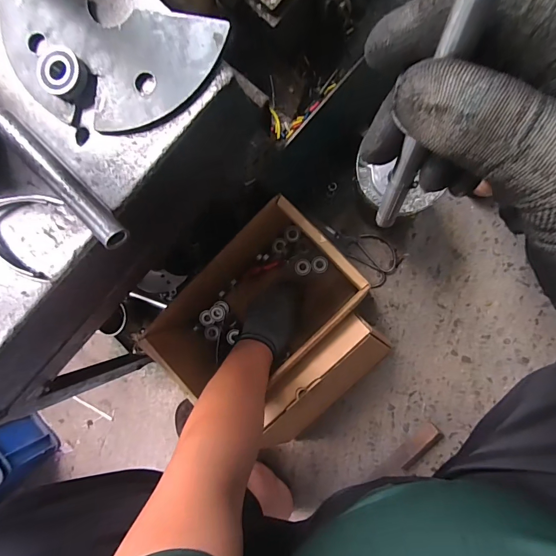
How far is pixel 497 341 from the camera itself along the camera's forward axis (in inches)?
26.16

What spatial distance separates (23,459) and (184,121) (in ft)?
2.606

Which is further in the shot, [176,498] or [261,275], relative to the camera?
[261,275]

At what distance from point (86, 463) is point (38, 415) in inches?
5.75

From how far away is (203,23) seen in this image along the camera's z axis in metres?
0.287

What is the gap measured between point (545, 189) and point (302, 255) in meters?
0.579

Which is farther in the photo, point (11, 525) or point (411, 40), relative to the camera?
point (11, 525)

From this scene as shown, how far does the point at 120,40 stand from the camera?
0.304 meters

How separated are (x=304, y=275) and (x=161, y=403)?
0.412m

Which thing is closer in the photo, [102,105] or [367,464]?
[102,105]

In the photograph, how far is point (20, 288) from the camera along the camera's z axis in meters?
0.325

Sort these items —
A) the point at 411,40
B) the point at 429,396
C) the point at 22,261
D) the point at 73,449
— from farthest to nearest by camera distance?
1. the point at 73,449
2. the point at 429,396
3. the point at 22,261
4. the point at 411,40

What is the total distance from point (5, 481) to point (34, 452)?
8.0cm

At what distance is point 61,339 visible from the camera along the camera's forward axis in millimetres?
400

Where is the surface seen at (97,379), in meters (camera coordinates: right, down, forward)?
(-0.281, 0.161, 0.584)

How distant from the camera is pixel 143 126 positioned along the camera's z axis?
0.299m

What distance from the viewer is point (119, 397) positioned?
802 mm

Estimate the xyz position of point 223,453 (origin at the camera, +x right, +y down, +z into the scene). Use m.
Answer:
(-0.050, 0.165, 0.340)

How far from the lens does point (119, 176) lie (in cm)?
30.8

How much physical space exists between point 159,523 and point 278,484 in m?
0.435

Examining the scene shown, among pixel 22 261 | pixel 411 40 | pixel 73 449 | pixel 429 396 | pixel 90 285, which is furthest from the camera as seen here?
pixel 73 449

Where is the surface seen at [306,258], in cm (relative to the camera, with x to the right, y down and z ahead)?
(5.5, -3.5, 68.5)

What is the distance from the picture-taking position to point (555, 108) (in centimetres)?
10.4
